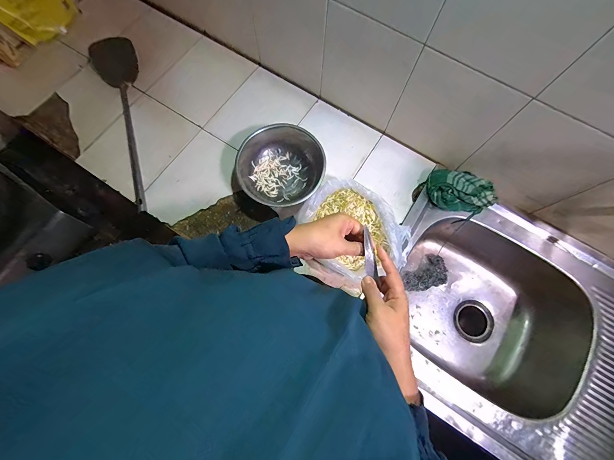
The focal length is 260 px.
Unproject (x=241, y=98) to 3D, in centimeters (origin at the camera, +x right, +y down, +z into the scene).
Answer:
(-18.8, -37.7, 75.4)

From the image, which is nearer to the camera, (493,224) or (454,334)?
(493,224)

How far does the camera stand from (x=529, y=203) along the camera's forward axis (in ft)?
1.949

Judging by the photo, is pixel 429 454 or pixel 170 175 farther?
pixel 170 175

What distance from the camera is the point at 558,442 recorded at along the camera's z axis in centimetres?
50.7

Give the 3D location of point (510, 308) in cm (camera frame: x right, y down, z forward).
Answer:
(56.0, 21.6, 72.1)

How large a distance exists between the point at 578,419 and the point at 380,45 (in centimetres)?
84.0

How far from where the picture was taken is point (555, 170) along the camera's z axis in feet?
1.699

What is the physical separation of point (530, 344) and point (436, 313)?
0.227 meters

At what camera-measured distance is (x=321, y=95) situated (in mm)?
605

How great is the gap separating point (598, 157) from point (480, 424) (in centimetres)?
54.2

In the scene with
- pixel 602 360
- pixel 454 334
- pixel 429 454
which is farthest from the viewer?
pixel 454 334

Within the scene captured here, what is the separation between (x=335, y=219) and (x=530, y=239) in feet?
1.728

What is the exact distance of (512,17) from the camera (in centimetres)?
48.7

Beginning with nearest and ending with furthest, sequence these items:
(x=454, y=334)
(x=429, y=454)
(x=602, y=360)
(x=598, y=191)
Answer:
1. (x=429, y=454)
2. (x=598, y=191)
3. (x=602, y=360)
4. (x=454, y=334)

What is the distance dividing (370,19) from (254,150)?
34.3 centimetres

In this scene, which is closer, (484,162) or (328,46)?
(328,46)

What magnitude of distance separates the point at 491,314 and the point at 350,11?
804 millimetres

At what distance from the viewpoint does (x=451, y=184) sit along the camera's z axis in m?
0.596

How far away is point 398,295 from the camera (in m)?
0.362

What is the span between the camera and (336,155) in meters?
0.653

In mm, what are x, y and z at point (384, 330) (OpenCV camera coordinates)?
(97, 125, 329)

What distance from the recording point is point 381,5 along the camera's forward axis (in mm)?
503
